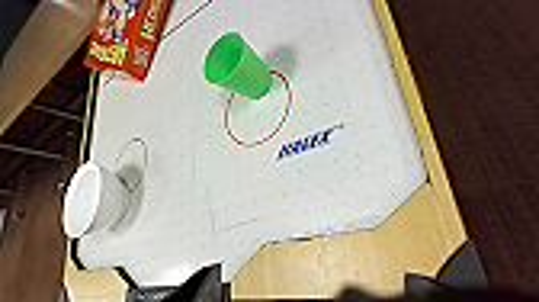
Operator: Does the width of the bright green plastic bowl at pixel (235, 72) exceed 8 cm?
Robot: No
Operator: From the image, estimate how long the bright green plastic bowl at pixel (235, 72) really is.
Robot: It's 9.7 cm long.
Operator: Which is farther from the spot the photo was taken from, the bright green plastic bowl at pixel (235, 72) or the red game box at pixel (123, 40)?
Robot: That's the red game box.
